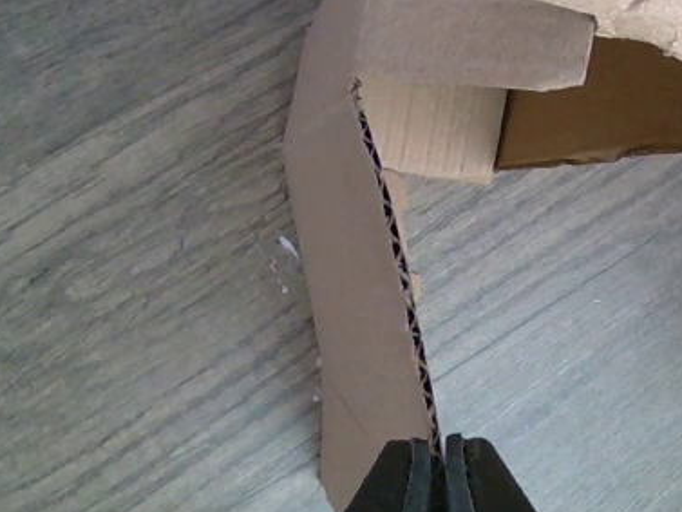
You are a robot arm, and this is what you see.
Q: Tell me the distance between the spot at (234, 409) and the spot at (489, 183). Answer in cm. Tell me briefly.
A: About 14.4 centimetres, straight-line.
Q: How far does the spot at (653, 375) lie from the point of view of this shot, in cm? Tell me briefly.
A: 32.8 centimetres.
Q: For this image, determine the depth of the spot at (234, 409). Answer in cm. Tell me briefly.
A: Looks like 30.1 centimetres.
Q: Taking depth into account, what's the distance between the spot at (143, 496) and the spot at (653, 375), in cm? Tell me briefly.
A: About 23.3 centimetres.
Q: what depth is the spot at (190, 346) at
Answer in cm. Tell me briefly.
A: Around 29.6 centimetres.
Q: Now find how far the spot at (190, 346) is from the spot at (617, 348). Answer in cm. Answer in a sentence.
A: That's roughly 19.2 centimetres.
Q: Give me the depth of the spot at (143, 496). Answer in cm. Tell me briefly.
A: 29.8 centimetres or so.
